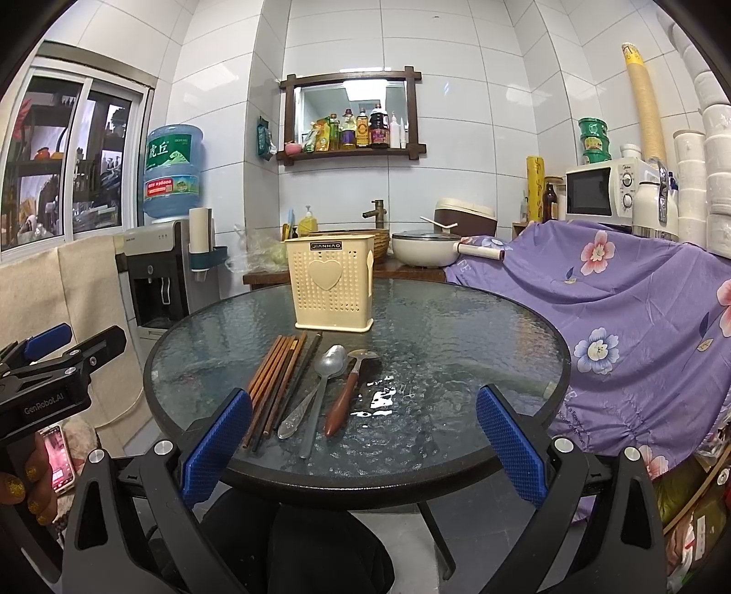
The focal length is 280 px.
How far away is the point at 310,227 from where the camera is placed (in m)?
1.360

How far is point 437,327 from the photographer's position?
47.6cm

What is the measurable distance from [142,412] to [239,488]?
1184 millimetres

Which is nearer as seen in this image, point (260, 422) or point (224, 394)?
point (260, 422)

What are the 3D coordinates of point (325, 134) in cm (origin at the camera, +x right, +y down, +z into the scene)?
(-19.6, -86.3, 119.7)

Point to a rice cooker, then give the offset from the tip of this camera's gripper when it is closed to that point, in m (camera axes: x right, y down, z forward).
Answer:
(466, 214), offset (0.442, -0.444, 0.998)

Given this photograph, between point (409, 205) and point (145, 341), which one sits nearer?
point (145, 341)

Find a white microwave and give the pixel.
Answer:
(602,190)

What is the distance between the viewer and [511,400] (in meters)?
0.265

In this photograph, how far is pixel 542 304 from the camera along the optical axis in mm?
772

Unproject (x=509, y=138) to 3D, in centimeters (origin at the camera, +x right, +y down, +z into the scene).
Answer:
(80.3, -94.3, 120.2)

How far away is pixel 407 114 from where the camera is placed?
1.207 m

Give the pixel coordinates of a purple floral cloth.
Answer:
[630,292]

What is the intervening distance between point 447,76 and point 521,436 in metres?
1.736

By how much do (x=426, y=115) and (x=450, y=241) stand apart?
2.637 ft

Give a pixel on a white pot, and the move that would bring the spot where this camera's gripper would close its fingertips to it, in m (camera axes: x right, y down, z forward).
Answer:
[422, 248], offset (0.208, -0.253, 0.865)

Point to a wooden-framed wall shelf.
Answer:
(352,153)

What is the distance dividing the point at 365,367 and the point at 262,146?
3.768 ft

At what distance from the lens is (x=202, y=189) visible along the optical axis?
1004 millimetres

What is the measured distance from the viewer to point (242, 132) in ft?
3.042

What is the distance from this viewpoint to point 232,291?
3.721 ft

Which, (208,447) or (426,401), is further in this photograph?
(426,401)
